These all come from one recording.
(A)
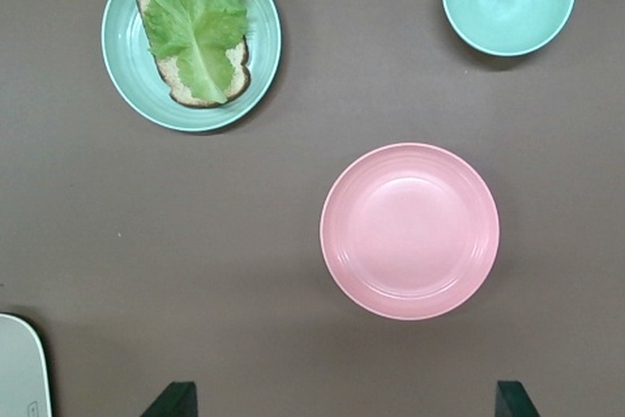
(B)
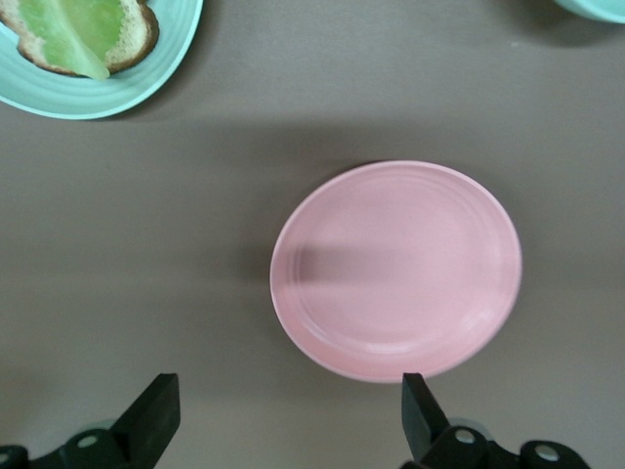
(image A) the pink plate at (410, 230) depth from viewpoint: 584 millimetres
